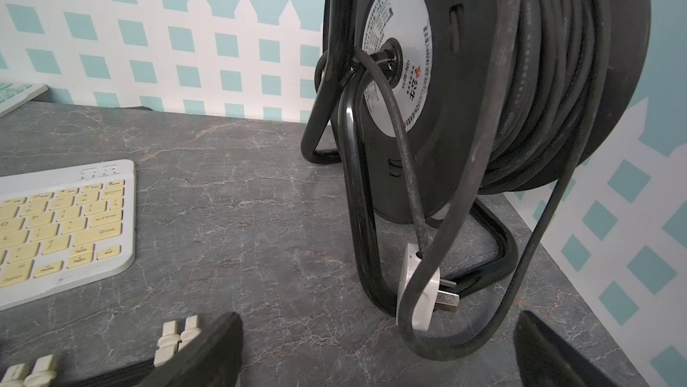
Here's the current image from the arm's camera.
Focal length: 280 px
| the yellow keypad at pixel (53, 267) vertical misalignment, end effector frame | 6.1 centimeters down |
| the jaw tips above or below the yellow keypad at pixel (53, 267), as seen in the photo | below |
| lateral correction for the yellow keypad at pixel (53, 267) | 24.2 centimeters left |
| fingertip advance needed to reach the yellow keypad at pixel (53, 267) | 9.2 centimeters |
